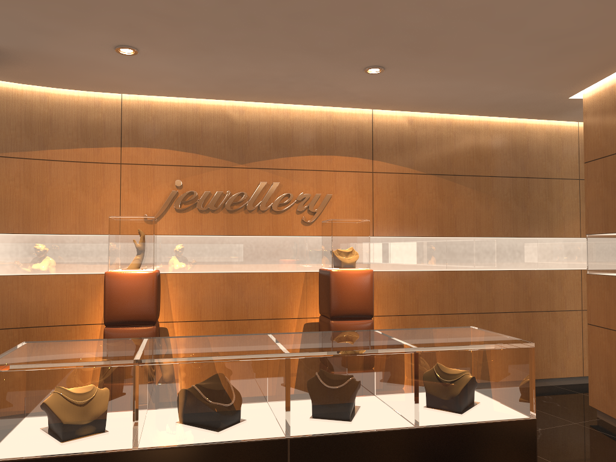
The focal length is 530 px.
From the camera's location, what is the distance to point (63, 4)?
3525mm

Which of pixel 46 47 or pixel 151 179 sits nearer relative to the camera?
pixel 46 47

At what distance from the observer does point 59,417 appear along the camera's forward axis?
85.5 inches

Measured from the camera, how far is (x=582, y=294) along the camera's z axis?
6766 millimetres

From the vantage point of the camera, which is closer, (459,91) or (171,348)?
(171,348)

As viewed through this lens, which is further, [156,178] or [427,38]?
[156,178]

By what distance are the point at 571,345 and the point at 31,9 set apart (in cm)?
671

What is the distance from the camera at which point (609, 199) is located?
5127mm

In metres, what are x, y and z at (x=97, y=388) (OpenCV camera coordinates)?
(-0.87, 0.65, 2.21)

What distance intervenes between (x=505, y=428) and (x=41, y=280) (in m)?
4.53

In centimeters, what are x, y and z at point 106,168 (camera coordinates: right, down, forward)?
(-210, -65, 555)

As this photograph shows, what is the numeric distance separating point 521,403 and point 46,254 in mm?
4600

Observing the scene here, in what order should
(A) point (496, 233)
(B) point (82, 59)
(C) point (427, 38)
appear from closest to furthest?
(C) point (427, 38) < (B) point (82, 59) < (A) point (496, 233)

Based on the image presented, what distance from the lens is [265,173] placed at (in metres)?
5.93

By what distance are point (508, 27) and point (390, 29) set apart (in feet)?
2.78

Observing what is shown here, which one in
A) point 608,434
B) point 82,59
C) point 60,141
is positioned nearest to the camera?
point 82,59

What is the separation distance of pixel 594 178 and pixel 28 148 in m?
5.66

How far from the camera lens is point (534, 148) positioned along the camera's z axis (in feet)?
22.0

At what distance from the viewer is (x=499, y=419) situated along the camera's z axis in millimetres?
2606

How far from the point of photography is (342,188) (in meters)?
6.12

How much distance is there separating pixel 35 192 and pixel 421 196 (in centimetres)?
419

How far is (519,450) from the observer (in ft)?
8.58

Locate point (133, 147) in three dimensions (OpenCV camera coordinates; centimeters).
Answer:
(-184, -88, 562)
